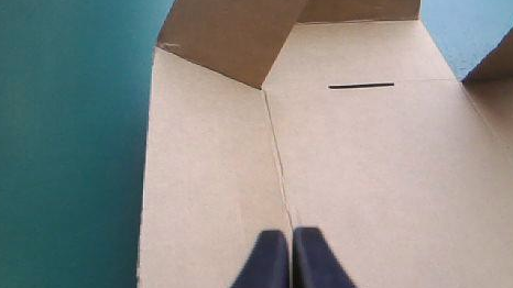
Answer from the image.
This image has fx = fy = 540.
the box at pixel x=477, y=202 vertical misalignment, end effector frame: down: 11.5 cm
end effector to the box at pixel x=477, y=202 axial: 23.9 cm
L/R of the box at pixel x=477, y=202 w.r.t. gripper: right
